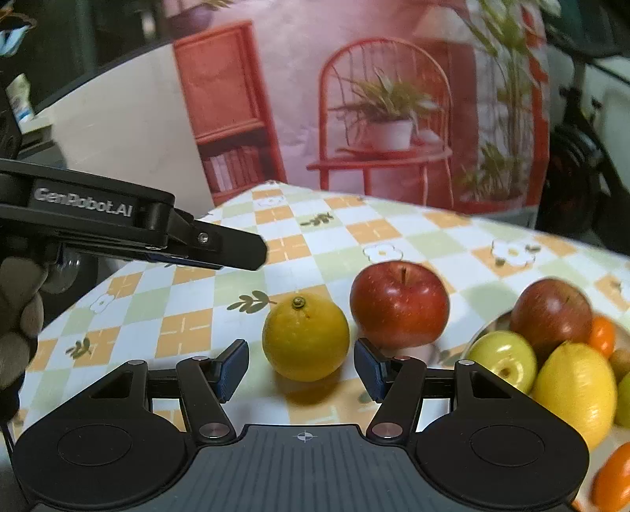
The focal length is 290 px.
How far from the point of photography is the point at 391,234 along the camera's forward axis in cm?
33.7

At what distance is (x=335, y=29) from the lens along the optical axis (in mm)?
546

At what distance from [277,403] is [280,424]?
16mm

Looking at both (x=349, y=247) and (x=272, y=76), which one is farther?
(x=272, y=76)

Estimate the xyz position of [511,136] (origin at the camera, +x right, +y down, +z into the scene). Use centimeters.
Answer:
(72.6, -48.2, 74.3)

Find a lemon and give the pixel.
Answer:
[575, 394]

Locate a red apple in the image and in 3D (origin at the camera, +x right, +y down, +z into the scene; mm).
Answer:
(400, 303), at (59, 17, 169)

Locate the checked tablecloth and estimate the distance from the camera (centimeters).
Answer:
(189, 331), 25.1 centimeters

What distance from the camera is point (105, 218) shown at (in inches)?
3.40

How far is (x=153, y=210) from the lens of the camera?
9.6 cm

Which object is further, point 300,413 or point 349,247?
point 349,247

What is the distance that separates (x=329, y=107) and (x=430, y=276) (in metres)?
0.66

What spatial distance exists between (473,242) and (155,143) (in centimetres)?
106.7

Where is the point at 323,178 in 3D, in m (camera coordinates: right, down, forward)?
(0.060, -0.273, 0.792)

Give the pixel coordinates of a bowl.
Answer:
(488, 327)

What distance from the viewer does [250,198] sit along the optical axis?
0.51 meters

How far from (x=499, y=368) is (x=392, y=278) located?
8.7 cm

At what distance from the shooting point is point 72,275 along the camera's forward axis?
848mm

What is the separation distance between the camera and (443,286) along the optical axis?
177 millimetres

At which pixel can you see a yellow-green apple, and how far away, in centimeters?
(502, 360), 12.4 centimeters

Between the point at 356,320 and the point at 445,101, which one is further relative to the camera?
the point at 445,101

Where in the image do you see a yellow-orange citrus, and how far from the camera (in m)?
[305, 337], 0.158 m

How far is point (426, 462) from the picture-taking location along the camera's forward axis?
1.66 inches
